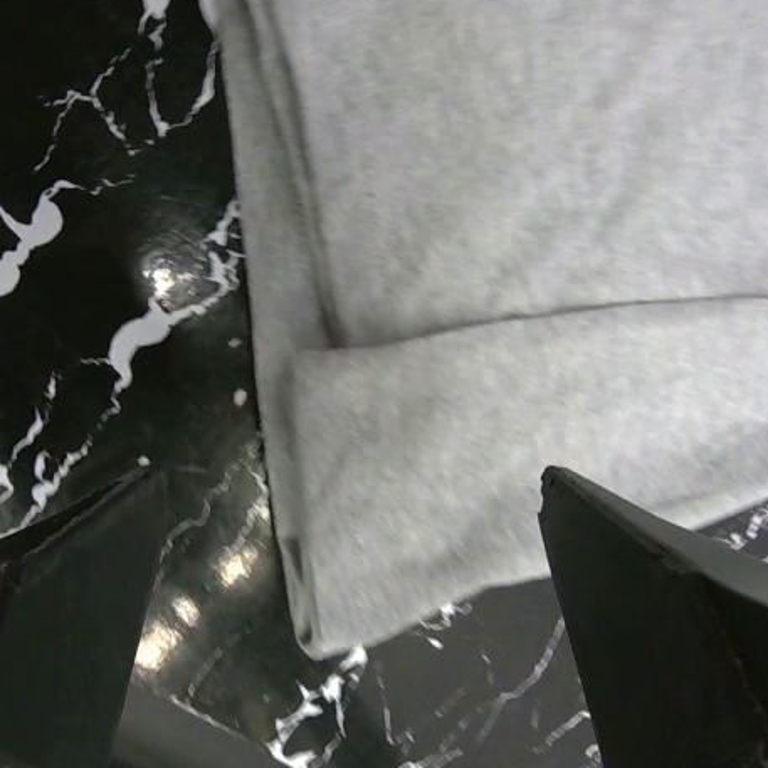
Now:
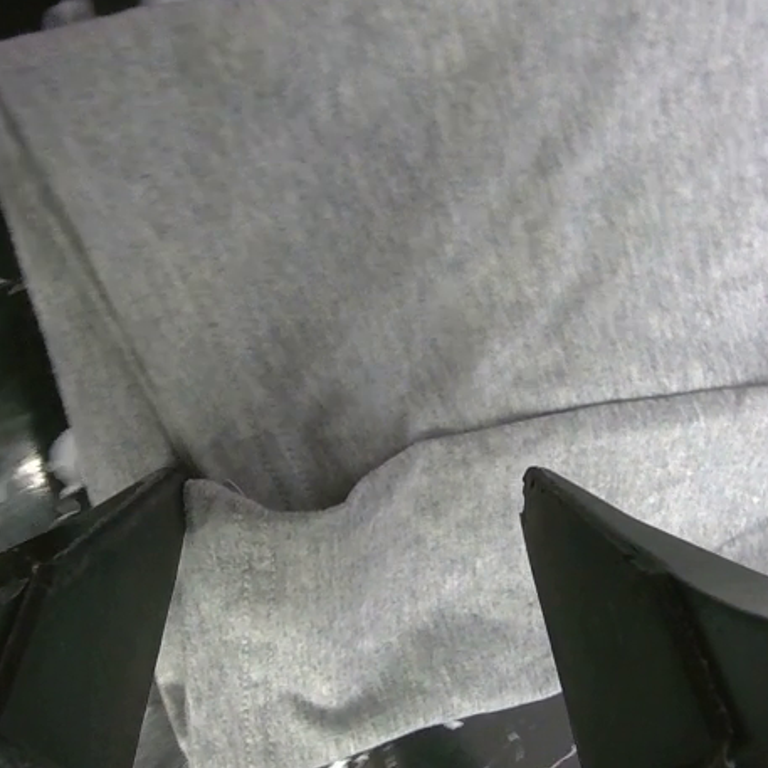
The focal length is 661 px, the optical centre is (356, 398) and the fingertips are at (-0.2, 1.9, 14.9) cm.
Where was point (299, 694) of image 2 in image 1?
[396, 551]
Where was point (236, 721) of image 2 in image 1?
[348, 587]
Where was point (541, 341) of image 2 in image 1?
[590, 245]
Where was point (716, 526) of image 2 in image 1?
[705, 426]
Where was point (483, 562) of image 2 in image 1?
[541, 436]
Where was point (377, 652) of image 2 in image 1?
[456, 512]
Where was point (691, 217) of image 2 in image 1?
[693, 157]
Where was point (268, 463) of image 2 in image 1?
[394, 324]
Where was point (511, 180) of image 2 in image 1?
[578, 110]
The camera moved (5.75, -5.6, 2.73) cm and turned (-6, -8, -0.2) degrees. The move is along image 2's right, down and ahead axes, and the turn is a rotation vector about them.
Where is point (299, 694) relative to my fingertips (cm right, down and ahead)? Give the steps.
Same point in image 1: (396, 551)
Lens distortion: small
With the camera's turn undone = (396, 551) rotated by (6, 8, 0.2) degrees = (488, 482)
Shift in y = 482 - 694 = -212 px
Pixels from centre = 482 - 398 = 84 px
Depth = (focal length * move down - pixels from centre * move ahead) / shift = (661 * (-5.6) - 84 * 2.73) / (-212) = (-3701.6 - 229.32) / (-212) = -3930.92 / (-212) = 18.5 cm
Right of the camera = (x - centre x) * depth / focal length = (299 - 356) * 18.5 / 661 = -1.6 cm
Down from the camera = (y - centre y) * depth / focal length = (694 - 398) * 18.5 / 661 = 8.3 cm
Offset = (right, down, depth) - fingertips = (-1.6, 8.3, 18.5) - (-0.2, 1.9, 14.9) = (-1.4, 6.4, 3.6) cm
Is that point where the fingertips would close? no
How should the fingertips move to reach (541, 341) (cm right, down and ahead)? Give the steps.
Same point in image 1: (590, 245)
Lens distortion: small
With the camera's turn undone = (590, 245) rotated by (6, 8, 0.2) degrees = (710, 158)
Shift in y = 158 - 341 = -183 px
Pixels from centre = 158 - 398 = -240 px
Depth = (focal length * move down - pixels from centre * move ahead) / shift = (661 * (-5.6) - (-240) * 2.73) / (-183) = (-3701.6 - (-655.2)) / (-183) = -3046.4 / (-183) = 16.6 cm
Right of the camera = (x - centre x) * depth / focal length = (541 - 356) * 16.6 / 661 = 4.6 cm
Down from the camera = (y - centre y) * depth / focal length = (341 - 398) * 16.6 / 661 = -1.4 cm
Offset = (right, down, depth) - fingertips = (4.6, -1.4, 16.6) - (-0.2, 1.9, 14.9) = (4.8, -3.3, 1.7) cm
Is that point where the fingertips would close? no
